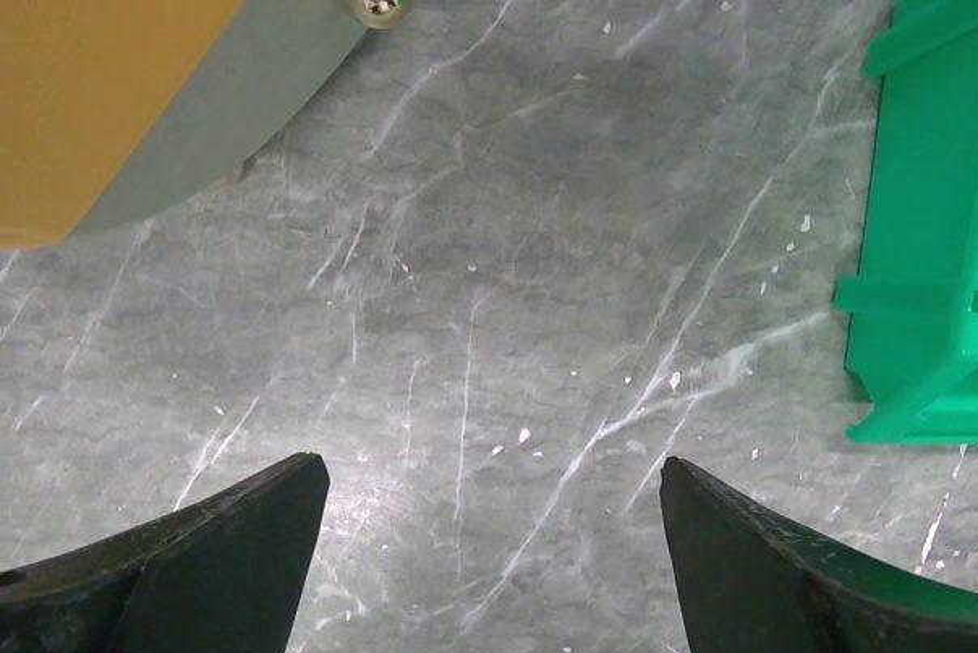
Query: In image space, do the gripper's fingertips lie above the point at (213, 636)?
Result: Yes.
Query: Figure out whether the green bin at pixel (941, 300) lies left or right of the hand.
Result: Right.
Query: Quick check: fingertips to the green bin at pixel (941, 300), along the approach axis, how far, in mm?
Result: 70 mm.
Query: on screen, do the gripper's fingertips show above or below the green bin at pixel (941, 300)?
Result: Below.
